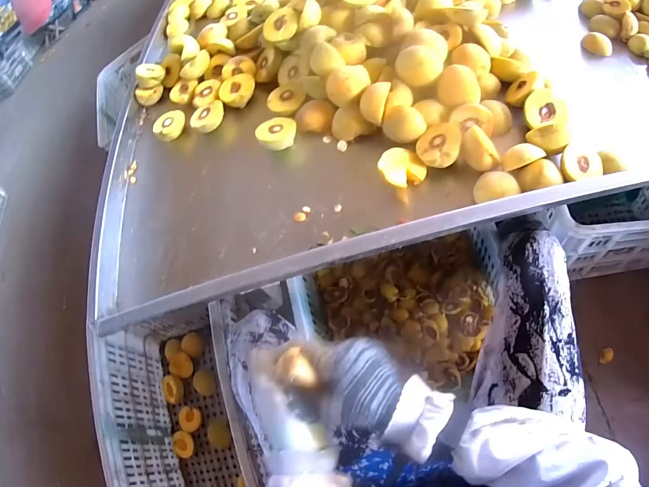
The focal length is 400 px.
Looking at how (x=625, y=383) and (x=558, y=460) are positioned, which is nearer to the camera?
(x=558, y=460)

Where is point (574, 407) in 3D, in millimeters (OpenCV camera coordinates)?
(281, 193, 364)

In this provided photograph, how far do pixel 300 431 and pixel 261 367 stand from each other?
7.2 cm

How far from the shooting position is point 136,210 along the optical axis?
65.9cm

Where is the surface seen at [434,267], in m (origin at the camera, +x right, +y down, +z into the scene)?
(0.205, 0.045, 0.721)

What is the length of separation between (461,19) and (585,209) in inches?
24.49

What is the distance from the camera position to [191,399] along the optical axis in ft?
2.881

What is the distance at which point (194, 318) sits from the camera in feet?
3.056

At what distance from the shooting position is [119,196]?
64.1 cm

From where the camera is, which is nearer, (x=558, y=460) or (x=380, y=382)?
(x=558, y=460)

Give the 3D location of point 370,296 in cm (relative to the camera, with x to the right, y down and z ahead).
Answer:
(8.6, 9.9, 74.0)

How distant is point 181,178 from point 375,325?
44.1 centimetres

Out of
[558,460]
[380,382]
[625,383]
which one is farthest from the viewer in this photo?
[625,383]

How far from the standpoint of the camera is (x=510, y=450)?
10.59 inches

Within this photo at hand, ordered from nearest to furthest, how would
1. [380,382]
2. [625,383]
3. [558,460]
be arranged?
1. [558,460]
2. [380,382]
3. [625,383]

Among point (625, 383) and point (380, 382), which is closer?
point (380, 382)

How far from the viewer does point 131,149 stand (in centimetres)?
71.6

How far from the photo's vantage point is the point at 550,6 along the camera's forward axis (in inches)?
27.04

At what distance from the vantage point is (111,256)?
1.941ft

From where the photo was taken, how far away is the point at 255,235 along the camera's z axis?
0.550 metres

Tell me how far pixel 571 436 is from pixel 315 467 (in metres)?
0.233

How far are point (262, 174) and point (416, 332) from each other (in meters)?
0.366

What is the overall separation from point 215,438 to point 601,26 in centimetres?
123.4
